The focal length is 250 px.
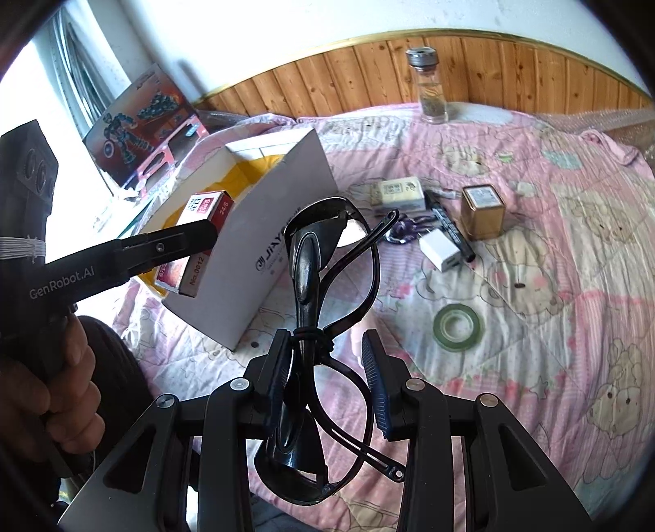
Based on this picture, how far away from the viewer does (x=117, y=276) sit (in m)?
0.076

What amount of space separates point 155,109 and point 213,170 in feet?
2.177

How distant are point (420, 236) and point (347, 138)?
0.370m

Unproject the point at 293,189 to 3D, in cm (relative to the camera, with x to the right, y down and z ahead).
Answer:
(-4.1, -10.9, 32.3)

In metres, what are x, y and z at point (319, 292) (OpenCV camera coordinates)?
(-0.002, 0.010, 0.118)

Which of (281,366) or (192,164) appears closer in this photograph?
(281,366)

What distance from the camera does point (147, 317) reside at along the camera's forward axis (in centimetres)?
37.8

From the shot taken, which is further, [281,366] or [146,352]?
[146,352]

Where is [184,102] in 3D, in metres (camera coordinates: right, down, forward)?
(-0.547, -0.659, 0.710)

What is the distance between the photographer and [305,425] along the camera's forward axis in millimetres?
97

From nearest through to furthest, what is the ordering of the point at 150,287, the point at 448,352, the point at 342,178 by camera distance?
the point at 448,352 < the point at 150,287 < the point at 342,178

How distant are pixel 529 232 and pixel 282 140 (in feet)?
1.299

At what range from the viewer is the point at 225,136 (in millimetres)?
668

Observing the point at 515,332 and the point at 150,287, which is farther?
the point at 150,287

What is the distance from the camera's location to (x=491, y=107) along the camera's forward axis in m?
0.417

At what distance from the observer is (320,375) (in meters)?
0.240

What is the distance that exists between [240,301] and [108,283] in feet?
0.712

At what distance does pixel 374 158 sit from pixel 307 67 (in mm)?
414

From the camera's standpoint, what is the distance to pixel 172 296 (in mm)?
209

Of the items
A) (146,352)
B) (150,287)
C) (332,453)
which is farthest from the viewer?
(146,352)

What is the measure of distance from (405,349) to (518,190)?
307mm

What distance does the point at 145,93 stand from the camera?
60.4cm

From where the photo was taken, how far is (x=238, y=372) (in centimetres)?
27.1
